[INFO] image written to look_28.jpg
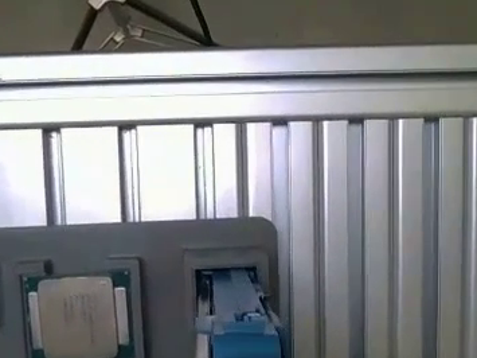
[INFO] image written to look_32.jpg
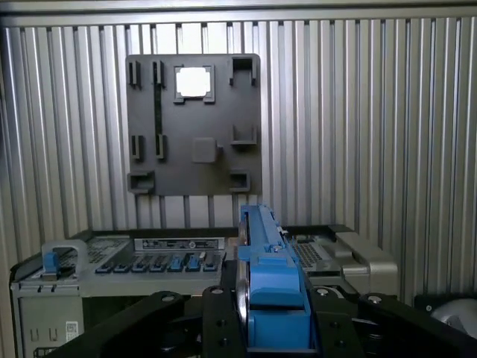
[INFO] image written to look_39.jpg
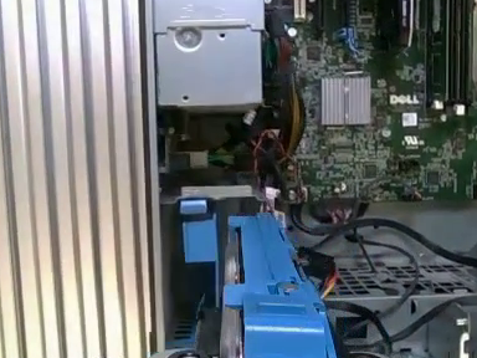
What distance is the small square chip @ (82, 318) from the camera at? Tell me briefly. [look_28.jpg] 25.1 cm or so.
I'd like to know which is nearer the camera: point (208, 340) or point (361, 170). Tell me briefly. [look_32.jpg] Point (208, 340) is closer to the camera.
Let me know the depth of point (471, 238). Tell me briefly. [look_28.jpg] Roughly 29.0 cm.
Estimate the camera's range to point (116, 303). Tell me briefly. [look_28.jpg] I'd estimate 25.2 cm.
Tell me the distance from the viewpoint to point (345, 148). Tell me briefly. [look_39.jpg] 45.4 cm from the camera.
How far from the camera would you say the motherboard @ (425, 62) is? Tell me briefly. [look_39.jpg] Close to 44.8 cm.
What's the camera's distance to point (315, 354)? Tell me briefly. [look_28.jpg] 27.9 cm, roughly.
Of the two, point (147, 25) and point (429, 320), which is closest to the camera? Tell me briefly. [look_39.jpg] The closer one is point (147, 25).
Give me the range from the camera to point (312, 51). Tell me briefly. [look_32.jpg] It's about 45.6 cm away.
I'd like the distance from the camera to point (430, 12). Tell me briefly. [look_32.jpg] I'd say 45.5 cm.
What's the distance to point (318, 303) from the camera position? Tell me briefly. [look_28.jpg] Estimated at 28.3 cm.
